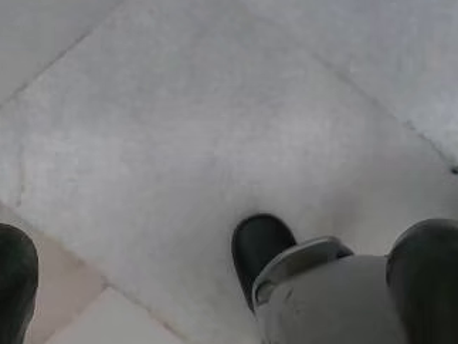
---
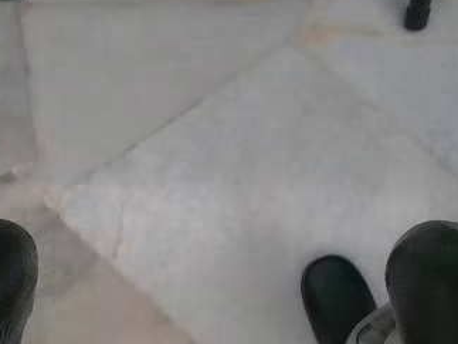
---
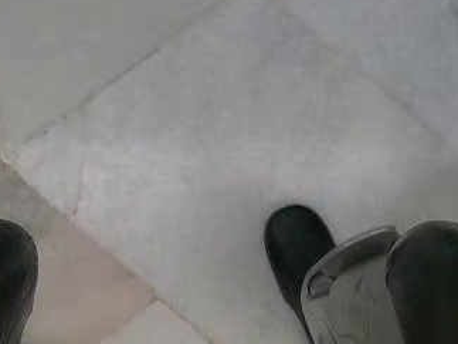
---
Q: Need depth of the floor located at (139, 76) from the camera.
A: 60.8 cm
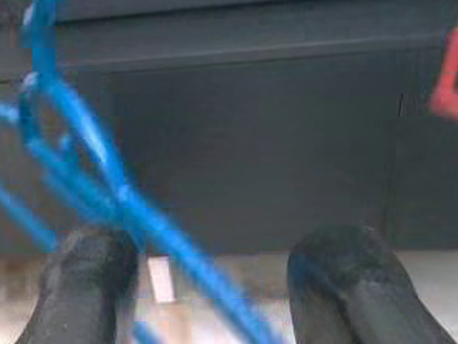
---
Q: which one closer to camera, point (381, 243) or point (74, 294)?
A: Point (74, 294)
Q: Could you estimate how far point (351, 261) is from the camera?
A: 8.5 cm
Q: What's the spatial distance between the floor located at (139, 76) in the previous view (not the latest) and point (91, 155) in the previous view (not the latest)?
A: 9.8 cm
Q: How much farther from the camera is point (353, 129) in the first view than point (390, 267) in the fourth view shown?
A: 52.6 cm
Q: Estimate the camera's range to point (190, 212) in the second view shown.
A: 62.1 cm
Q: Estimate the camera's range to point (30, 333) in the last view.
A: 6.5 cm
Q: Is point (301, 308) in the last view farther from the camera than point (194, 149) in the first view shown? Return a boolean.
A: False
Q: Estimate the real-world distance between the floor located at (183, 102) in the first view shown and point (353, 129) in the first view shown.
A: 17.7 cm
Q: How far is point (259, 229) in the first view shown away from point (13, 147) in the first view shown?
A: 26.9 cm
